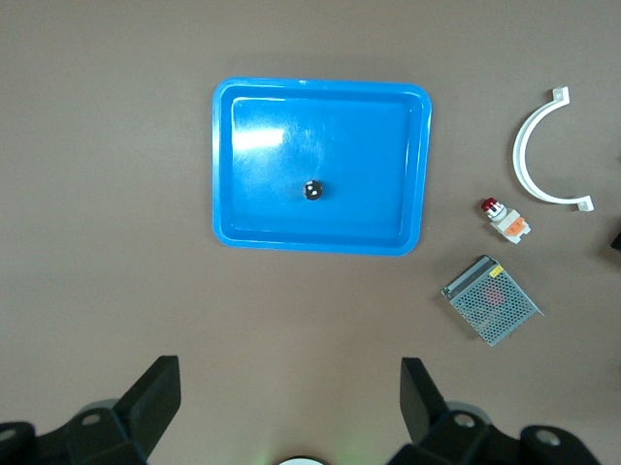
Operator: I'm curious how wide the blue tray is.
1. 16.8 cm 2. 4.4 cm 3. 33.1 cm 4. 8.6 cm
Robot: 3.
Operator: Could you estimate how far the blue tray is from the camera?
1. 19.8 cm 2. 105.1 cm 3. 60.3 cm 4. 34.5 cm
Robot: 3.
